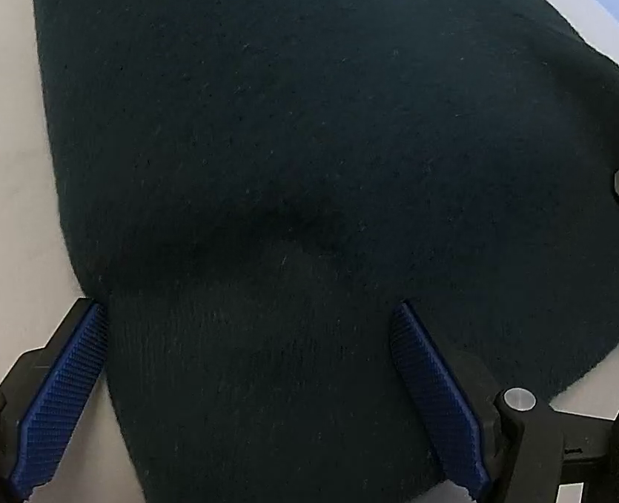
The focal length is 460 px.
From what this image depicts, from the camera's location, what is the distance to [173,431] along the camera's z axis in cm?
10.0

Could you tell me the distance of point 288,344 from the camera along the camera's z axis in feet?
0.365

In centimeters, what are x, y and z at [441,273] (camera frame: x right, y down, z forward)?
(4.0, 0.7, 13.5)

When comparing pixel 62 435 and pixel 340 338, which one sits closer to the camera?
pixel 62 435

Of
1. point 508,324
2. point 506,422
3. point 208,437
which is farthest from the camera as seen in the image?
point 508,324

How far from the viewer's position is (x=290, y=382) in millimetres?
108

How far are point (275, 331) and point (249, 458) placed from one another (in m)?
0.032

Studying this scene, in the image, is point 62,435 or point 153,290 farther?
point 153,290

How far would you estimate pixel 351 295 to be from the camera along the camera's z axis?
0.122m

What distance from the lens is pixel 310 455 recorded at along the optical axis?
102mm

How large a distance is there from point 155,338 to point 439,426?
0.070m

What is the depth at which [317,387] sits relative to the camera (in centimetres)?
11.0

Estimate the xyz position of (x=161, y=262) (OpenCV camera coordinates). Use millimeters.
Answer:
(-37, 3, 112)

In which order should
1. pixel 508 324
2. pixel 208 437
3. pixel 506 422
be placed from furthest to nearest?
1. pixel 508 324
2. pixel 208 437
3. pixel 506 422

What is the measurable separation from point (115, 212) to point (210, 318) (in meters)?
0.037

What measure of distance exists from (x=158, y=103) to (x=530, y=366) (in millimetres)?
136

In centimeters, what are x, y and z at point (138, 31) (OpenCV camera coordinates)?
(-4.9, -6.4, 11.7)

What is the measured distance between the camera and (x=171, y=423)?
101 millimetres

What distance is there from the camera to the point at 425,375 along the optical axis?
0.101 m

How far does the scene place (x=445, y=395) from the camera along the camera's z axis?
0.297ft

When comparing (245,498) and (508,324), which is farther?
(508,324)

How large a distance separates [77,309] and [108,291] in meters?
0.013

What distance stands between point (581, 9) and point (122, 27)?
39.3cm
